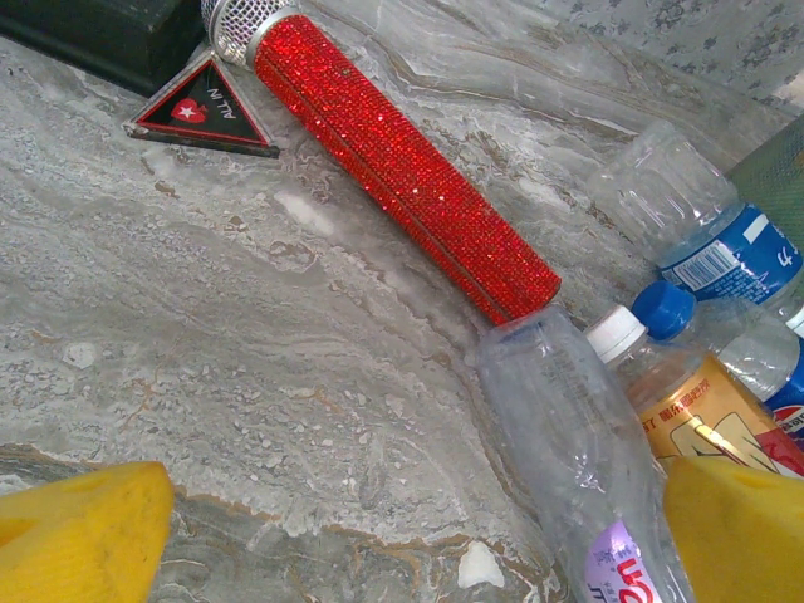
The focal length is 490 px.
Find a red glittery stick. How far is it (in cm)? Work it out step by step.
Position in the image: (361, 128)
Endpoints: (375, 198), (430, 145)
Size in the image = sqrt((430 - 375)^2 + (198 - 145)^2) = 76 px
Real size: about 3.7 cm
Distance = focal length * real size / size in the image = 490 * 3.7 / 76 = 23.9 cm
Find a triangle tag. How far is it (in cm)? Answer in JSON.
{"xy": [199, 109], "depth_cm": 23.8}
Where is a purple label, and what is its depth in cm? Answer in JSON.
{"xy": [618, 578], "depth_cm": 18.1}
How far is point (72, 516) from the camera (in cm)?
7.0
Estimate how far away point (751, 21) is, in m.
0.46
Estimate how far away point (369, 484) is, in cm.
20.2
